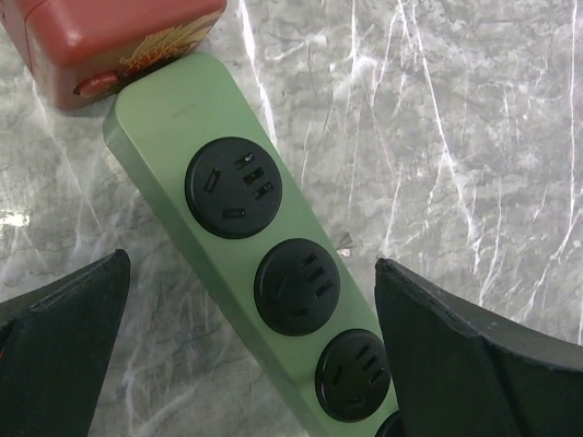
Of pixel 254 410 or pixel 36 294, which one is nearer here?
pixel 36 294

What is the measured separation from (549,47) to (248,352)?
295 millimetres

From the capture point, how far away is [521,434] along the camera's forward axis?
0.066m

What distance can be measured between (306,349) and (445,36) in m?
0.201

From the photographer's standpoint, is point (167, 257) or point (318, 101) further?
point (318, 101)

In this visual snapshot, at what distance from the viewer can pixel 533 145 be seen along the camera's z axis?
0.958ft

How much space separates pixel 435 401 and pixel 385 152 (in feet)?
0.497

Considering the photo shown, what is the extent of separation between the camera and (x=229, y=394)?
0.586 ft

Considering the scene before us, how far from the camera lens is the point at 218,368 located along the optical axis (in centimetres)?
17.7

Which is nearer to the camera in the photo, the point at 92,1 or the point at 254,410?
the point at 92,1

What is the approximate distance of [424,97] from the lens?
0.244 meters

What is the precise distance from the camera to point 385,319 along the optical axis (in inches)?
5.36

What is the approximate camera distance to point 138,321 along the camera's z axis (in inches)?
6.37

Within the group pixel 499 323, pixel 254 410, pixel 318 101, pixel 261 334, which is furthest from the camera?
pixel 318 101

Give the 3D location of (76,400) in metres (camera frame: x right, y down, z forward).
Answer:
(-0.055, 0.047, 0.107)

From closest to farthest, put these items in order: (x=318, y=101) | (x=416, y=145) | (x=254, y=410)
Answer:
(x=254, y=410) → (x=318, y=101) → (x=416, y=145)

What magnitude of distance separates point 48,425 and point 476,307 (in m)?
0.102

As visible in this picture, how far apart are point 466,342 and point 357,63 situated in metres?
0.172

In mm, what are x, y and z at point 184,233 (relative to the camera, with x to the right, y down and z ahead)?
(-38, 5, 151)

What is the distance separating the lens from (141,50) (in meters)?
0.125

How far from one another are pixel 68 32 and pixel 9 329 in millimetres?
73

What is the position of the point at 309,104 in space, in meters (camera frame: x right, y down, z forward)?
(0.008, -0.055, 0.205)

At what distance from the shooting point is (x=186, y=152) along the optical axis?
0.145 metres
